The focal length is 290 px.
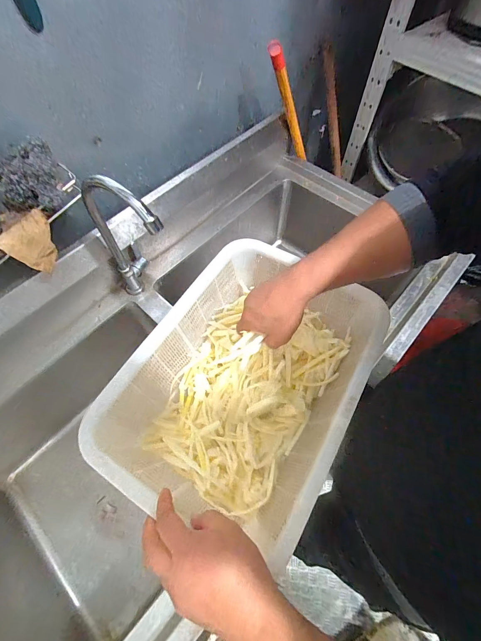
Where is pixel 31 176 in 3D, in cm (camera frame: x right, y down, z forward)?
(-33.1, -22.9, 46.5)

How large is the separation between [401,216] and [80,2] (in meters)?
0.555

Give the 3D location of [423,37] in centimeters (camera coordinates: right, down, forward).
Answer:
(42.6, -65.6, 68.2)

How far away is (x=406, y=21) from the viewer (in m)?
0.728

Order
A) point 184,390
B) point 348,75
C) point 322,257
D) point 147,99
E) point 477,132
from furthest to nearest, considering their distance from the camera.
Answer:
point 477,132 > point 348,75 > point 147,99 > point 184,390 > point 322,257

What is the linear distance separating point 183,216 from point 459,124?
95.6 centimetres

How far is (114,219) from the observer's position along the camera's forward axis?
581mm

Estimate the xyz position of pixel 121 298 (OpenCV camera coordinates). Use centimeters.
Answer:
(-26.2, -4.8, 64.5)

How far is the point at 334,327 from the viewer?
56.2 centimetres

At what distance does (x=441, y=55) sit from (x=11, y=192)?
3.087 ft

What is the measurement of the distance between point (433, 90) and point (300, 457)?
3.585 ft

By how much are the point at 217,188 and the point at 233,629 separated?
753 millimetres

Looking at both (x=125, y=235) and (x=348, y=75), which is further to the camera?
(x=348, y=75)

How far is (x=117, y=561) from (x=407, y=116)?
1.450 m

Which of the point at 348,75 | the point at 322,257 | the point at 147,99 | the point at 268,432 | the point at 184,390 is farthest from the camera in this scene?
the point at 348,75

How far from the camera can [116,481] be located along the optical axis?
35.5 cm

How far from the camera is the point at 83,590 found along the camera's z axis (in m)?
0.609

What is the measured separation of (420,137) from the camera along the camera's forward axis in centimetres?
98.5

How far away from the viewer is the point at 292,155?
2.716 feet

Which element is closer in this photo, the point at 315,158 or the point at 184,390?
the point at 184,390

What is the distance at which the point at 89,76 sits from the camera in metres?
0.502

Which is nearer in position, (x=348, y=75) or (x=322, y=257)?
(x=322, y=257)

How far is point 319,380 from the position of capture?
50.4 centimetres
